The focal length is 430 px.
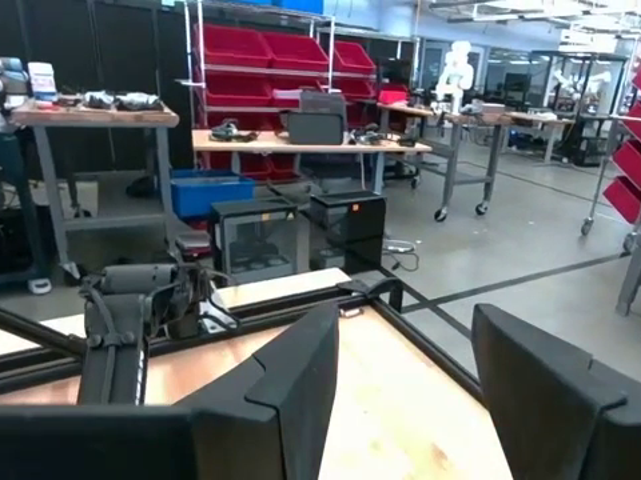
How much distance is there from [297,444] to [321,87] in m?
4.237

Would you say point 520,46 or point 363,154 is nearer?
point 363,154

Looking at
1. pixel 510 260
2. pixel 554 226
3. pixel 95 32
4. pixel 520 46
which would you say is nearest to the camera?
pixel 510 260

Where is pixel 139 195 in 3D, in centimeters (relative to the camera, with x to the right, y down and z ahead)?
(-118.7, -29.6, 299.2)

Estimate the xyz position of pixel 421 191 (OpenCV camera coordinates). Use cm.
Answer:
(118.5, -56.7, 494.4)

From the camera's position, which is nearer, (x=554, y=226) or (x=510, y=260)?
(x=510, y=260)

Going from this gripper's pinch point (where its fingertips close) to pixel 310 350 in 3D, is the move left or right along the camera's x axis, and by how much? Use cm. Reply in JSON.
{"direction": "left", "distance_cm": 2.3}

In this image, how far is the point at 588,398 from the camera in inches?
2.25

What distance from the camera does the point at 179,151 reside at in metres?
3.440

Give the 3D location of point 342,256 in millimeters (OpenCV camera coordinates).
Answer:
(156, 112, 2885)

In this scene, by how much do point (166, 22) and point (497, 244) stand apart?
10.662 feet

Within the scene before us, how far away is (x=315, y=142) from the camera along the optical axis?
3270 millimetres

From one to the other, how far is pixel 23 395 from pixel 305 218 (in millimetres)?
2269

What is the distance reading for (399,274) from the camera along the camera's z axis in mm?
2948

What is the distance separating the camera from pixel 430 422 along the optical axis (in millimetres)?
606

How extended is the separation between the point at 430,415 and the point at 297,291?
1.314 feet

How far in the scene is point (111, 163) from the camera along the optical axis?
3342 mm

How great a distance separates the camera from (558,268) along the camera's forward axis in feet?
10.141

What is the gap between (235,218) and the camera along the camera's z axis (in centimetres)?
248.3

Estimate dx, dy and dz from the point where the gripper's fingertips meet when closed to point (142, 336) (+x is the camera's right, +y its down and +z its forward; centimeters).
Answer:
(-17.5, 6.5, 28.2)

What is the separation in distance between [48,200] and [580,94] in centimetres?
578.0

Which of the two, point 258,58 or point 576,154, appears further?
point 576,154

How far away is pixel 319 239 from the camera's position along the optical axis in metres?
2.900

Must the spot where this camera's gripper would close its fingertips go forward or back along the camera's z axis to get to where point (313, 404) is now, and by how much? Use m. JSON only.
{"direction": "back", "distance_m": 0.029}

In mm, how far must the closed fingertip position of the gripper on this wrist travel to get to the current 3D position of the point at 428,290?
2746

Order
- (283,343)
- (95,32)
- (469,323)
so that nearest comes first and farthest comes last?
1. (283,343)
2. (469,323)
3. (95,32)

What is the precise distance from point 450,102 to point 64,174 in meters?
2.970
